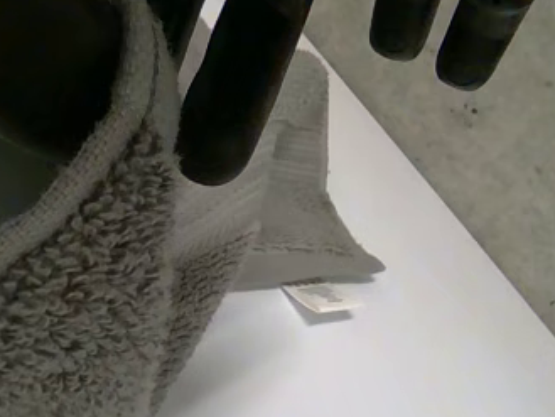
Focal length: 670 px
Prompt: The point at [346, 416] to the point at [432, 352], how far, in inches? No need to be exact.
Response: 5 in

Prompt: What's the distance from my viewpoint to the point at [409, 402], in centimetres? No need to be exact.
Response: 35 cm

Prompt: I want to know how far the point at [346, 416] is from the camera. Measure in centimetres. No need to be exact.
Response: 30 cm

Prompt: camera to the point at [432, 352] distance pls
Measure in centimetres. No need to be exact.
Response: 42 cm

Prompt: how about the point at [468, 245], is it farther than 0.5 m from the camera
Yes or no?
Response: yes

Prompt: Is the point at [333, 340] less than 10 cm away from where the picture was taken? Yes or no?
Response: no

